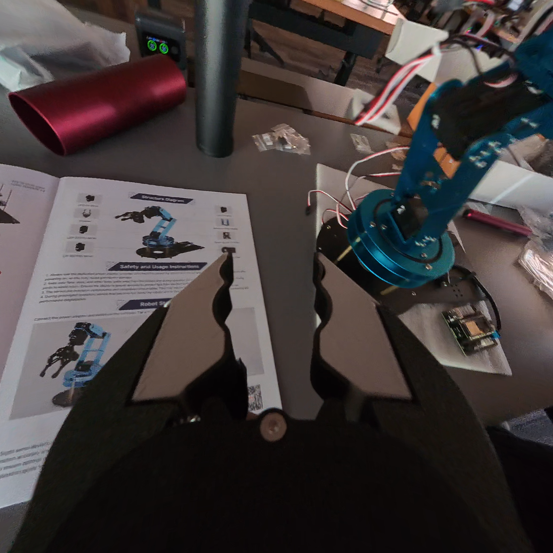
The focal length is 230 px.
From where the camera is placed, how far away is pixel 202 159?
337 millimetres

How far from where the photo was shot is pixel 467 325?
0.990 feet

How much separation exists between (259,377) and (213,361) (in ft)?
0.554

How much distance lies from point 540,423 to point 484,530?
1841 millimetres

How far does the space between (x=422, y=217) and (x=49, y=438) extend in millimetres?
359

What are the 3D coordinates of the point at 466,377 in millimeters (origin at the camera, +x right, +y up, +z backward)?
(238, -126, -291)

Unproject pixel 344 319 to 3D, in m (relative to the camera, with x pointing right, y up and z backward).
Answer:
(0.025, -0.016, -0.086)

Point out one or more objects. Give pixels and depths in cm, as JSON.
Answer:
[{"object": "open printed booklet", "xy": [98, 287], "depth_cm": 21.7}, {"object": "dark red metal tube", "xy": [98, 101], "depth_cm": 26.4}, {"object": "grey post", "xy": [214, 77], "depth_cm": 26.2}, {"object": "circuit board", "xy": [469, 332], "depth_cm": 29.7}, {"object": "grey table", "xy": [281, 191], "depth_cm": 35.3}]

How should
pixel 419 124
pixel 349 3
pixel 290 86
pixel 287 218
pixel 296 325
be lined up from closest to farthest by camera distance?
pixel 419 124 → pixel 296 325 → pixel 287 218 → pixel 290 86 → pixel 349 3

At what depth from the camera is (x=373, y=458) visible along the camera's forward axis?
0.153 ft

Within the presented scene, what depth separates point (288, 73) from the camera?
1.816 ft

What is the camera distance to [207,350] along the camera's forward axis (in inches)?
2.89

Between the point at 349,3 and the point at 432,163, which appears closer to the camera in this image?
the point at 432,163

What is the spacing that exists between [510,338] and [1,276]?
60.4 cm

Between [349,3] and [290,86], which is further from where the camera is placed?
[349,3]

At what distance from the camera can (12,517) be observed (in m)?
0.144

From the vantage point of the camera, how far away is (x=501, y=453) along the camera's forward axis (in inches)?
10.72

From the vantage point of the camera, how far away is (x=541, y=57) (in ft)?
0.425
